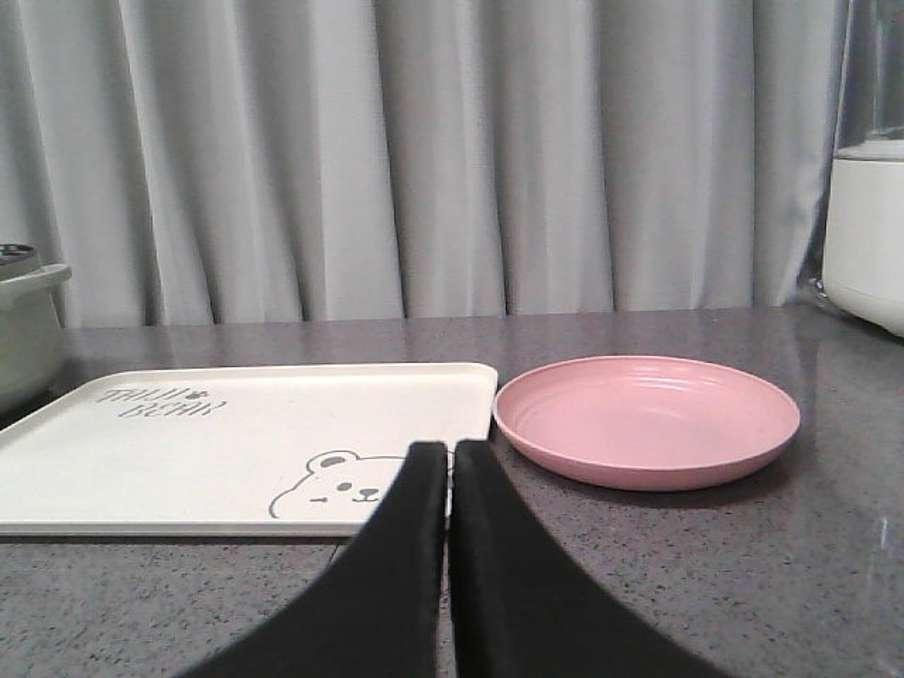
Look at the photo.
**Q: lateral offset of the bear drawing seen at <343, 483> from the end effector's fingertips.
[a] 6.5 cm left [b] 6.5 cm right**
a

**Q: lateral offset of the tray seen at <221, 451> from the end effector's fingertips.
[a] 16.3 cm left [b] 16.3 cm right**
a

**how far forward along the approach axis is the tray seen at <221, 451> relative to the finger tips
[a] 122.3 cm [b] 34.2 cm [c] 64.6 cm**
b

